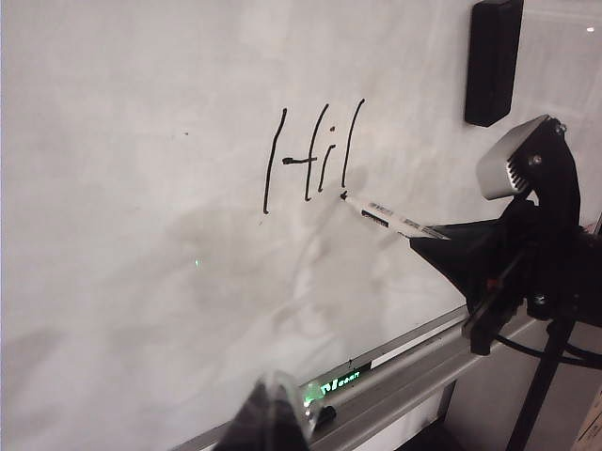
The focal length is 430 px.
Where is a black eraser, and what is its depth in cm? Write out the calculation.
Location: (494, 61)
Opposite edges: (467, 60), (515, 65)
Size in the image = sqrt((515 - 467)^2 + (65 - 60)^2) = 48 px
Physical size ≈ 4.8 cm
Depth = focal length * physical size / size in the image = 430 * 4.8 / 48 = 43.0 cm
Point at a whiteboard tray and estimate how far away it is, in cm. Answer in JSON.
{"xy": [414, 371], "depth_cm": 59.0}
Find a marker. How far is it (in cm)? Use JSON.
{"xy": [390, 219], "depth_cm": 36.7}
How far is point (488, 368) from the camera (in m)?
1.392
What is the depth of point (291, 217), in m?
0.368
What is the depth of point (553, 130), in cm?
25.3
